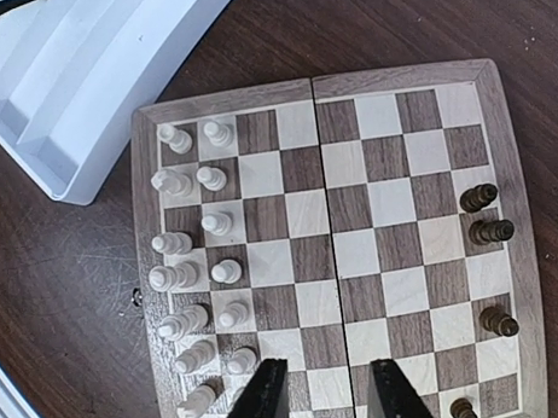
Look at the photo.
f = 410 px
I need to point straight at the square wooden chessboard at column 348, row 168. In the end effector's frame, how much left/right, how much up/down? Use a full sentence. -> Aligning the claw with the square wooden chessboard at column 348, row 168 in the tool frame takes 0.016 m right and 0.030 m down.
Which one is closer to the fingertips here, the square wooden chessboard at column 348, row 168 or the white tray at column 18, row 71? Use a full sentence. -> Relative to the fingertips, the closer of the square wooden chessboard and the white tray at column 18, row 71 is the square wooden chessboard.
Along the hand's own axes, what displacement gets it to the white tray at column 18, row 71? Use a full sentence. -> Using the gripper's own axes, the move from the fingertips to the white tray at column 18, row 71 is 0.307 m left, 0.036 m up and 0.273 m forward.
